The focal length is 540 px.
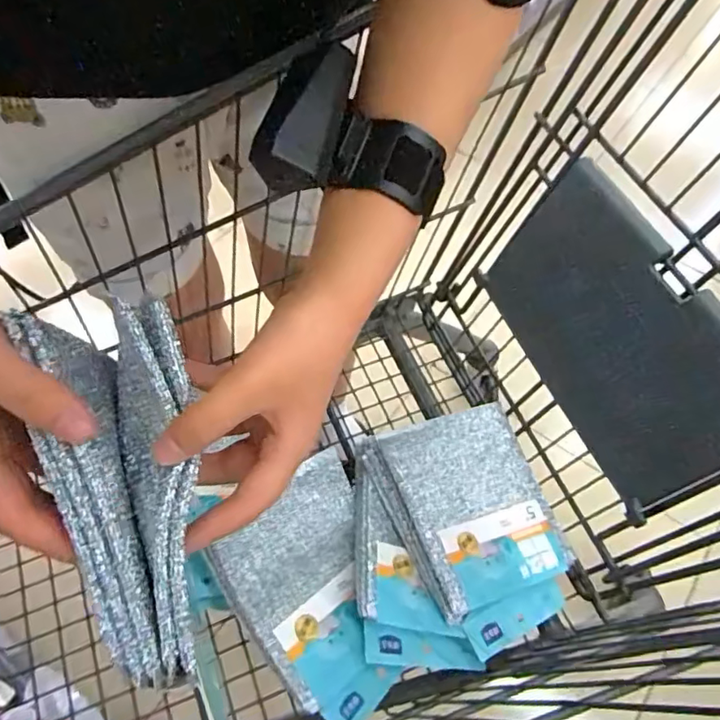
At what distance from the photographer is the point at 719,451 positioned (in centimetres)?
40.1

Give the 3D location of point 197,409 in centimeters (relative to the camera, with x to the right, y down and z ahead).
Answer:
(-6.9, 2.1, 23.1)

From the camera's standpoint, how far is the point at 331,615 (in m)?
0.47

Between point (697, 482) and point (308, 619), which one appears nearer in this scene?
point (697, 482)

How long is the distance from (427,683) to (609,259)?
402 mm

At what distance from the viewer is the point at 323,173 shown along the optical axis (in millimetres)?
253

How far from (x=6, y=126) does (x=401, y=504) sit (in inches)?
17.03

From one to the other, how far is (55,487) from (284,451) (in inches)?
3.82

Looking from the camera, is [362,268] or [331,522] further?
[331,522]

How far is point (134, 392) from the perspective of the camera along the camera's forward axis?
0.27m

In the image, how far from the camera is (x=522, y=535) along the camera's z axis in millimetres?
522

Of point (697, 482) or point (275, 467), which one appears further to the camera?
point (697, 482)

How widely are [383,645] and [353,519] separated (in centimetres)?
11.0

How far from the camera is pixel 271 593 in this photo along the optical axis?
45.3 centimetres

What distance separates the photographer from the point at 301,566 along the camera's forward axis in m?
0.47

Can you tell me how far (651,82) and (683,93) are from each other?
26 mm

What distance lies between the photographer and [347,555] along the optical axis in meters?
0.51

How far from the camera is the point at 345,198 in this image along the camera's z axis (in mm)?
264

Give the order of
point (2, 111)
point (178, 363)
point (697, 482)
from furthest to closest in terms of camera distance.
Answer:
1. point (697, 482)
2. point (2, 111)
3. point (178, 363)

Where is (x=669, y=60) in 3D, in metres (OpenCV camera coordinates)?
(0.224, -0.217, 0.393)

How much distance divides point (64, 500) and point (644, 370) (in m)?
0.41

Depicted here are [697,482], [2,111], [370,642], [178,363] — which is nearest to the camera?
[178,363]

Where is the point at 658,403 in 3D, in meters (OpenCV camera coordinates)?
(0.238, 0.035, 0.432)
